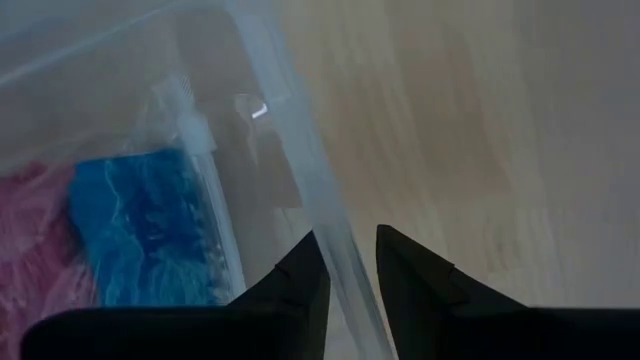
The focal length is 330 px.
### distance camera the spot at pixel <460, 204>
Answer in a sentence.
The estimated depth of the spot at pixel <460, 204> from the camera is 13.8 centimeters.

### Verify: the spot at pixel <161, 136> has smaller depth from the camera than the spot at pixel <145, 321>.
no

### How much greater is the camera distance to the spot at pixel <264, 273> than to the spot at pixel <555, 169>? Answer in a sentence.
Behind the spot at pixel <555, 169>, at a greater camera distance, sits the spot at pixel <264, 273>, by 2.6 centimeters.

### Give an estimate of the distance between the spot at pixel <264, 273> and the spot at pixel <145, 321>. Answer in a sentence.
distance from the spot at pixel <264, 273> to the spot at pixel <145, 321> is roughly 12.4 centimeters

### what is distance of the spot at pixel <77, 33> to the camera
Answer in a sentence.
The distance between the lens and the spot at pixel <77, 33> is 14.1 centimeters.

